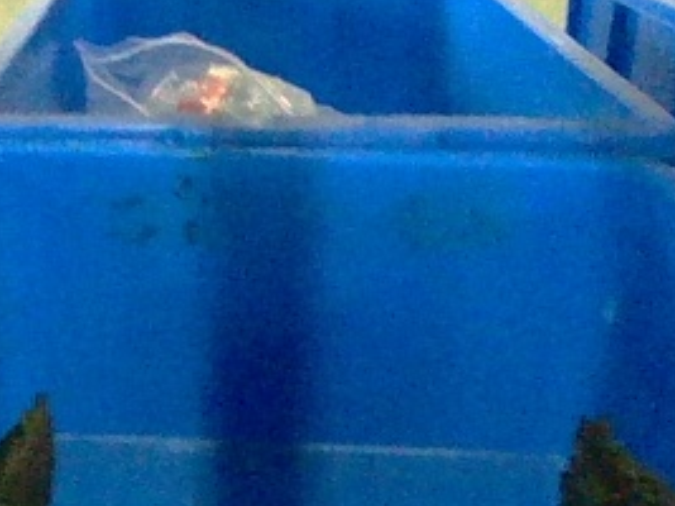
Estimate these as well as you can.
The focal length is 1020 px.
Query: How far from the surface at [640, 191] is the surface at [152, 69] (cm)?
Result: 35.6
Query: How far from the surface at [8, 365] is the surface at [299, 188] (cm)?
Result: 16.5
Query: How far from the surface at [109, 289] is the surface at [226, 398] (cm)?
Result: 8.1
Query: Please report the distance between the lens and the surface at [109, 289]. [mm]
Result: 469
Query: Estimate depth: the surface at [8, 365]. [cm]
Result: 47.6
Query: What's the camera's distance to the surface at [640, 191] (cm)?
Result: 47.1
